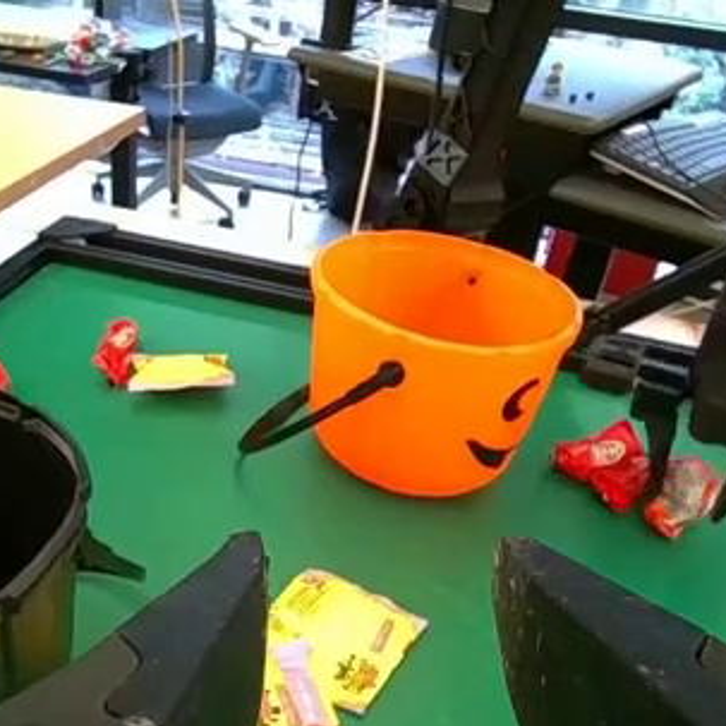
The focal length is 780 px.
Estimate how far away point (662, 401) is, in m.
0.486
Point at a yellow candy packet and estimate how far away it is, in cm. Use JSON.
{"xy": [166, 372], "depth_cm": 59.7}
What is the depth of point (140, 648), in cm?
7.1
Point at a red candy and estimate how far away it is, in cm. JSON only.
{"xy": [681, 504], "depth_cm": 52.3}
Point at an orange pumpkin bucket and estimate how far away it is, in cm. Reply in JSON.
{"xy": [449, 322], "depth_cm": 59.6}
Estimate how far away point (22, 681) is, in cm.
28.8
